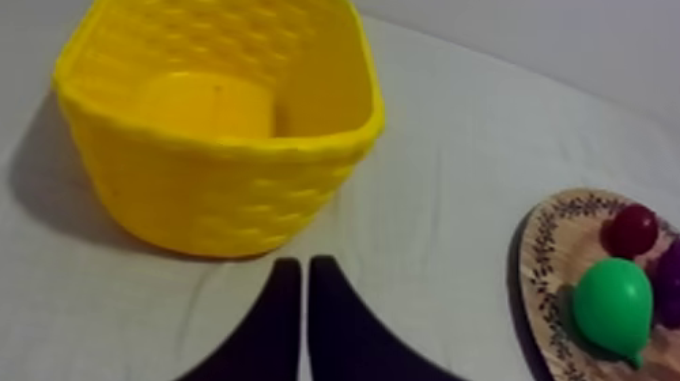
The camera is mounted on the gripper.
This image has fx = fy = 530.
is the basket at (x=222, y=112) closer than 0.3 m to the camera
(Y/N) N
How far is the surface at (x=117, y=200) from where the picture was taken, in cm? Depth: 29.4 cm.
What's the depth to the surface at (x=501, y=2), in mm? I'd say 664 mm.
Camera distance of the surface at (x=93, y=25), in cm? Somewhere near 30.6 cm.
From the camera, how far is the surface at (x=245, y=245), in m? The camera is 0.328 m from the surface at (x=245, y=245).
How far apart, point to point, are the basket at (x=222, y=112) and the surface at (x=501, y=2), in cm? I'd say 43.8 cm.
